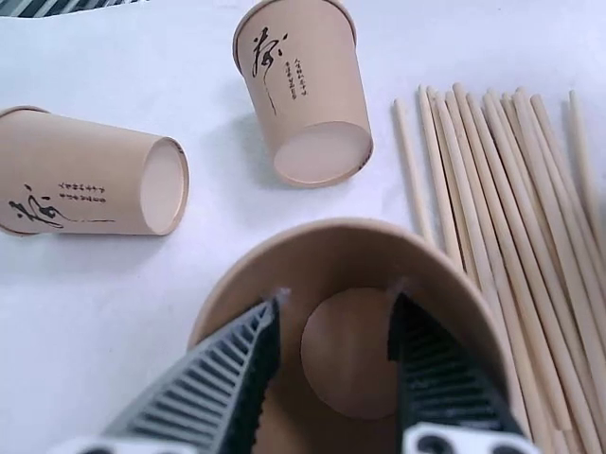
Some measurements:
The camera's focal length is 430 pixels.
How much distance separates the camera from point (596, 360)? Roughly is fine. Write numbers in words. sixteen centimetres
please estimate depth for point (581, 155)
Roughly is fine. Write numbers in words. twenty-one centimetres
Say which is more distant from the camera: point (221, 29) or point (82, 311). point (221, 29)
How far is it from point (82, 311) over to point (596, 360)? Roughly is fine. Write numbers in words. twenty-four centimetres
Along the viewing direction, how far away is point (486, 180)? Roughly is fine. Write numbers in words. twenty-two centimetres
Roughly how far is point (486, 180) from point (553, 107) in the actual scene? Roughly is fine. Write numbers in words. seven centimetres
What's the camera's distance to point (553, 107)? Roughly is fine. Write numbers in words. twenty-four centimetres
